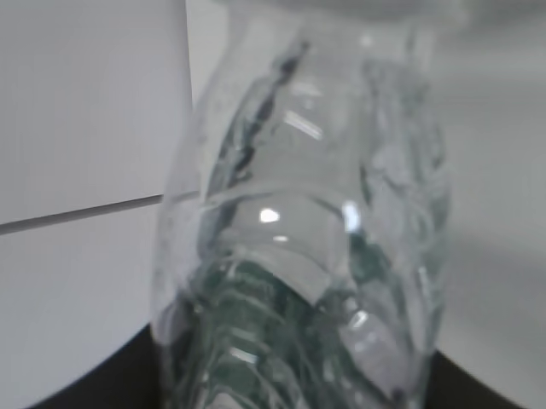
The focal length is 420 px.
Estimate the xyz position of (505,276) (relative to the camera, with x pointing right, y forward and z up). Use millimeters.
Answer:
(110, 200, -41)

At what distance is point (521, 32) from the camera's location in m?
0.179

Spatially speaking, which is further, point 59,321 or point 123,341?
point 123,341

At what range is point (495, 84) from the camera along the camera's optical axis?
0.625 ft

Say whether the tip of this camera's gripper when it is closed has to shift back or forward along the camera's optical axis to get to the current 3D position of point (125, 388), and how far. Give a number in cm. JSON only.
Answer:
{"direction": "back", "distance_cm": 5.1}

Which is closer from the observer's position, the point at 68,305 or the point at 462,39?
the point at 462,39

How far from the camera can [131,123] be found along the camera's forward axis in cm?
37.5

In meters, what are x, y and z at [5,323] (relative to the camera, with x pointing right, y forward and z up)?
(-0.210, 0.332, -0.105)

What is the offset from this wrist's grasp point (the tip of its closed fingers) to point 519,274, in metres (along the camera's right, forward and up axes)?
(0.111, 0.076, -0.004)

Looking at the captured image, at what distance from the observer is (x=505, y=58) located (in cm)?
18.6

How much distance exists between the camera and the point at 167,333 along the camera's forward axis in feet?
0.286

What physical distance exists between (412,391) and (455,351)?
181 mm

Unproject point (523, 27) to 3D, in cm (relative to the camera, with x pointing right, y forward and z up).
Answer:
(10.6, 17.8, 6.9)

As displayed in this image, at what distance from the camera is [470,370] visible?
0.222 meters

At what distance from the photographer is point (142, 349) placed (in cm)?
8.1

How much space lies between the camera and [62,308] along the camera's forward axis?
0.360 metres

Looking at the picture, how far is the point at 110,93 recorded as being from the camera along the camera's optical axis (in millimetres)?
361

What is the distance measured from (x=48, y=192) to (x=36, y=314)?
4.02 inches

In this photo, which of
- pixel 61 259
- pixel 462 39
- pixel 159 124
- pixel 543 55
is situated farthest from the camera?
pixel 159 124

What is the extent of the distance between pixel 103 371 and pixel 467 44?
0.652ft

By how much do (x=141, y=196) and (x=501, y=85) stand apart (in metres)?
0.306

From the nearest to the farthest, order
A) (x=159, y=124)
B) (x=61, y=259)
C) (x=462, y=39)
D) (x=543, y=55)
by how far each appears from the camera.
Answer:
(x=543, y=55) → (x=462, y=39) → (x=61, y=259) → (x=159, y=124)

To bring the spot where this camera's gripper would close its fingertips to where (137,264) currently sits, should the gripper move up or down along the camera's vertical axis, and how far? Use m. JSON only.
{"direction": "down", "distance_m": 0.035}

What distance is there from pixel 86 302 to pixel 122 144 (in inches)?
5.63

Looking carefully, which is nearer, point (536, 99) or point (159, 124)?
point (536, 99)

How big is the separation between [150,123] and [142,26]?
0.084 metres

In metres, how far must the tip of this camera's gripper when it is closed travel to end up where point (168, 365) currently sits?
0.048
